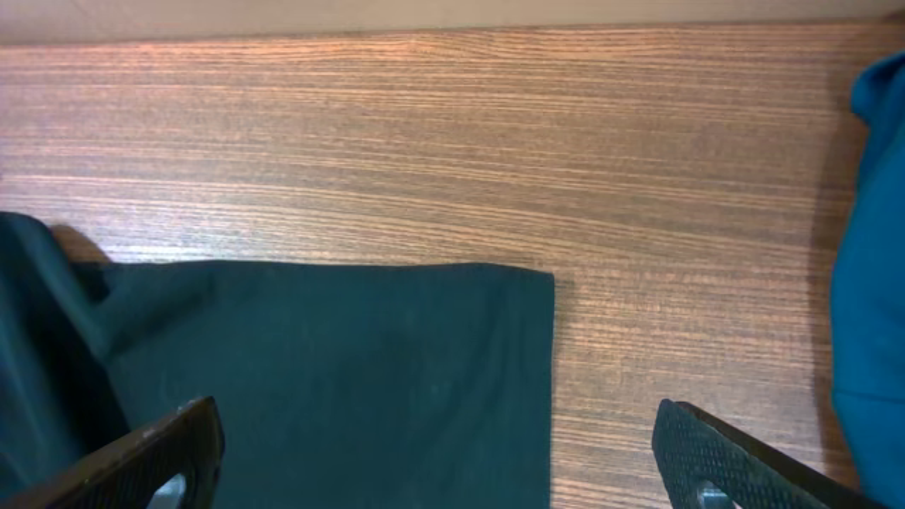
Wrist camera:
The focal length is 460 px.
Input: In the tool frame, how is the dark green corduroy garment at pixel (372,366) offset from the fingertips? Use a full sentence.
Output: The hand-frame displacement from the fingertips to the dark green corduroy garment at pixel (372,366) is 3.8cm left, 7.2cm down and 10.9cm forward.
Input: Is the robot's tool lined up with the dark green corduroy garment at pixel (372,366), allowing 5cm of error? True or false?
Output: false
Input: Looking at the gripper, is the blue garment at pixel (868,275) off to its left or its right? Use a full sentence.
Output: For alignment with the blue garment at pixel (868,275), the direction of travel is right.
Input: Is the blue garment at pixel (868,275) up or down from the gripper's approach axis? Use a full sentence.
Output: For pointing at the blue garment at pixel (868,275), the required vertical shift in gripper coordinates is down.
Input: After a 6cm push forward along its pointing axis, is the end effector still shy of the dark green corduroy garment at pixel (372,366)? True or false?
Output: true
